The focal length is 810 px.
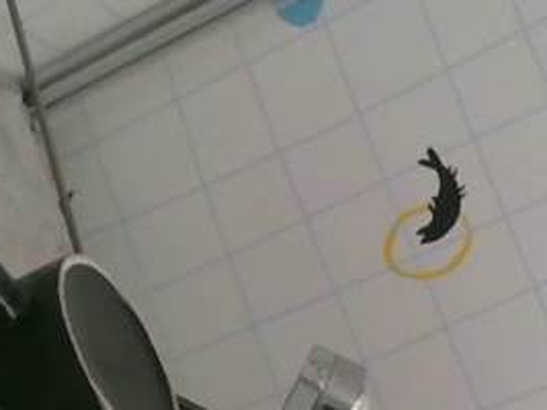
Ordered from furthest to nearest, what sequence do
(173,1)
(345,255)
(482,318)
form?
(173,1)
(345,255)
(482,318)

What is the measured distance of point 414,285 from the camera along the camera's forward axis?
0.714m

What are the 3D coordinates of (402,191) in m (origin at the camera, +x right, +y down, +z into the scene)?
(0.117, -0.011, 0.730)

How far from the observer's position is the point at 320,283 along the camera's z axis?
29.13 inches

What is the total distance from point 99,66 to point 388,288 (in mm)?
354

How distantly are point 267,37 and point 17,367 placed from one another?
1.913 ft

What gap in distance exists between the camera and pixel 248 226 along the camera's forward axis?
0.769m

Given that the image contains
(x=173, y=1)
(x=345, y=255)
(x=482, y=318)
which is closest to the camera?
(x=482, y=318)

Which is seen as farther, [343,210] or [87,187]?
[87,187]

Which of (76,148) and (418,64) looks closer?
(418,64)

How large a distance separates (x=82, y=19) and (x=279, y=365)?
1.202ft

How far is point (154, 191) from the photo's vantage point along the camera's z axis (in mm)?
804

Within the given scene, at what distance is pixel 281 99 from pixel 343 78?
2.41 inches

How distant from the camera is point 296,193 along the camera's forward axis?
76.0cm

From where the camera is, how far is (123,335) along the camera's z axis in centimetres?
29.1

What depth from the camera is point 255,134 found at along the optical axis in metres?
0.781

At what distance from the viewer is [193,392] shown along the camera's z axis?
0.760m

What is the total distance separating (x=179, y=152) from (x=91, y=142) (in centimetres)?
9.7

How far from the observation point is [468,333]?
0.694 metres

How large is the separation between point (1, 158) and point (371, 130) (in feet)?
1.062

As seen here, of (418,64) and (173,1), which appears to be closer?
(418,64)

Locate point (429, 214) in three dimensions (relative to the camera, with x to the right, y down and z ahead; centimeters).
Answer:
(14.0, 0.9, 72.0)

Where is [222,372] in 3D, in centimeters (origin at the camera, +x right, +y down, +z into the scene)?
(-4.9, 15.9, 75.5)
